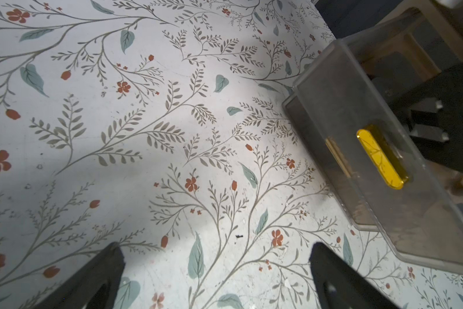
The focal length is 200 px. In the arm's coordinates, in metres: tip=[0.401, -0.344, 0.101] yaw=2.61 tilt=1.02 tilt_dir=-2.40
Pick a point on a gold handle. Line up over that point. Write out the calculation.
Gold handle: pixel (380, 152)
Spot straight below the gripper: (173, 251)
Error right in the image: about 0.125 m
Error up in the image: about 0.062 m
Image right, in the arm's axes = (cos(yaw), sin(yaw)) = (cos(2.61), sin(2.61)) = (-0.862, 0.507)
Image up, in the arm's axes = (-sin(yaw), cos(yaw)) = (-0.507, -0.862)
Move = error right * image right + error up * image up = 0.125 * (-0.862, 0.507) + 0.062 * (-0.507, -0.862) = (-0.139, 0.010) m
Target = tip + move = (0.401, -0.344) + (-0.139, 0.010) = (0.262, -0.334) m
Length of the move = sqrt((-0.139)^2 + 0.010^2) = 0.139 m
Lined up before moving (within 0.02 m)? 0.139 >= 0.02, so no
